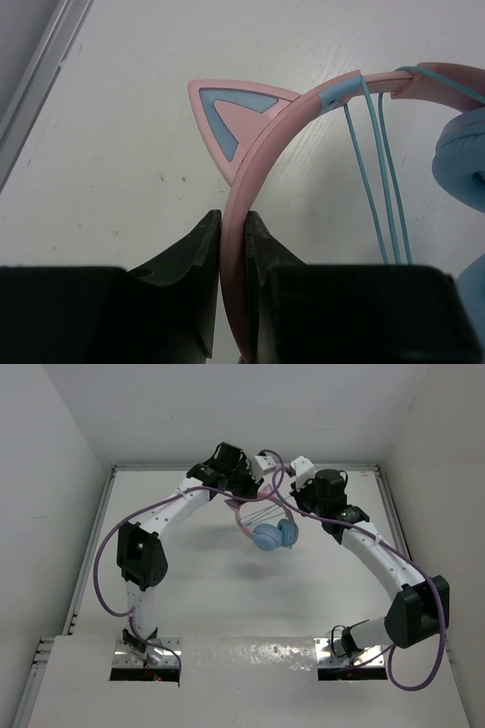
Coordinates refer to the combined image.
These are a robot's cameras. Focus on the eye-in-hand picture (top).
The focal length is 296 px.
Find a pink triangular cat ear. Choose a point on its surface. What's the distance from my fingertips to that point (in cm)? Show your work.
Where the fingertips would meet: at (232, 214), depth ≈ 14.9 cm
Pink triangular cat ear: at (228, 114), depth ≈ 13.3 cm
Forward = object depth − fingertip depth = 13.3 − 14.9 = -1.6 cm
Right of the fingertips ≈ -0.1 cm
Down from the fingertips ≈ -4.7 cm
Total distance = √(forward² + right² + down²) = √((-1.6)² + (-0.1)² + (-4.7)²) = 5.0 cm
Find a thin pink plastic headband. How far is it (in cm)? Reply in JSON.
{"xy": [265, 145], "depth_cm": 12.9}
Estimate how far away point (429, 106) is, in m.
0.327
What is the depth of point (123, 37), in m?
0.363
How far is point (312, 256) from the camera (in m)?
0.334
